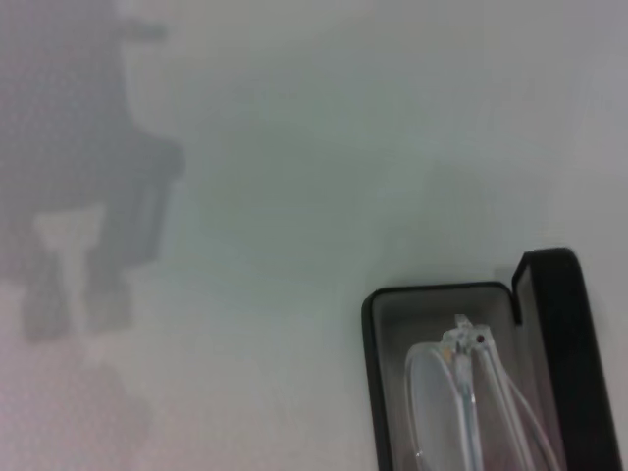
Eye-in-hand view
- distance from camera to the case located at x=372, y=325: 26.4 cm
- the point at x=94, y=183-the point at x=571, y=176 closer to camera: the point at x=94, y=183
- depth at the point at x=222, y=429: 25.2 cm
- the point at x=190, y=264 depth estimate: 26.8 cm
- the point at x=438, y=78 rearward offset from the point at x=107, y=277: 6.7 cm
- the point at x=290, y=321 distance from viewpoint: 27.0 cm
